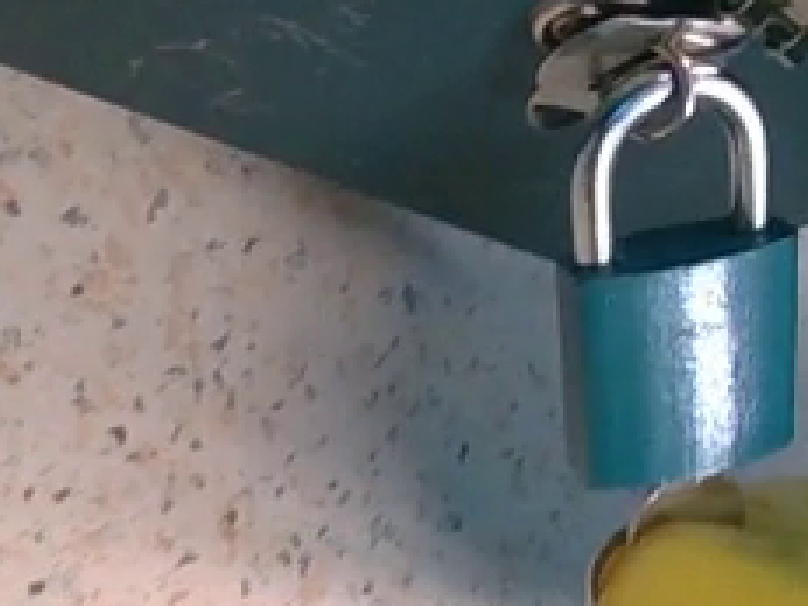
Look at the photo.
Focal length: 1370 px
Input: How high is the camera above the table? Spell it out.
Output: five inches
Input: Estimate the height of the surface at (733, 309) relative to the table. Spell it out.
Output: three inches
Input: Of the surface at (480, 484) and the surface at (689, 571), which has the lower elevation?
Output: the surface at (480, 484)
